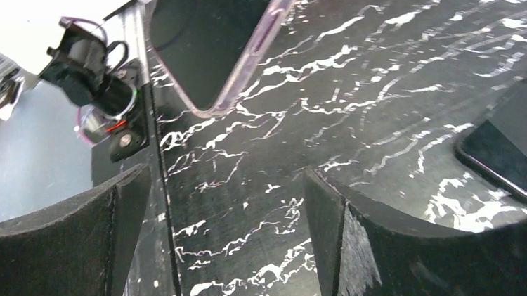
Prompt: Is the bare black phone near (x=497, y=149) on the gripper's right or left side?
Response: Right.

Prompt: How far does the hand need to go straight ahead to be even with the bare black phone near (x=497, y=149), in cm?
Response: Approximately 6.2 cm.

